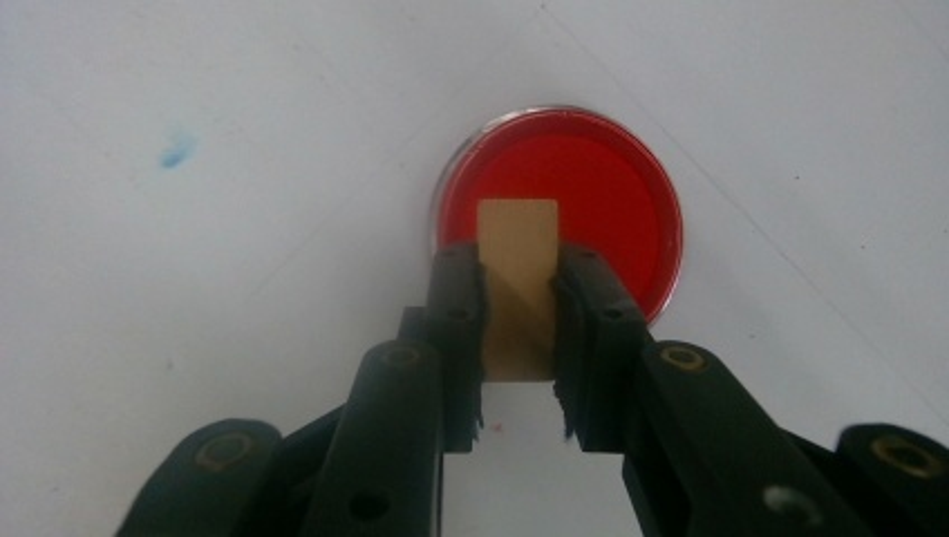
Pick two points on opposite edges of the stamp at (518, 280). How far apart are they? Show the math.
Real size ≈ 3.5 cm
Edges: (518, 200), (518, 381)
Size in pixels = 381 − 200 = 181 px
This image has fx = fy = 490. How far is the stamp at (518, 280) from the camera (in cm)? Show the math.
Depth = focal length × real size / size in pixels = 490 × 3.5 / 181 = 9.5 cm
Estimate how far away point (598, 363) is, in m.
0.077
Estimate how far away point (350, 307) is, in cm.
15.3
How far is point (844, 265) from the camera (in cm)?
17.8
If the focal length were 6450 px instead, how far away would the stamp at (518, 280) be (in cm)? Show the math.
Depth = focal length × real size / size in pixels = 6450 × 3.5 / 181 = 124.7 cm
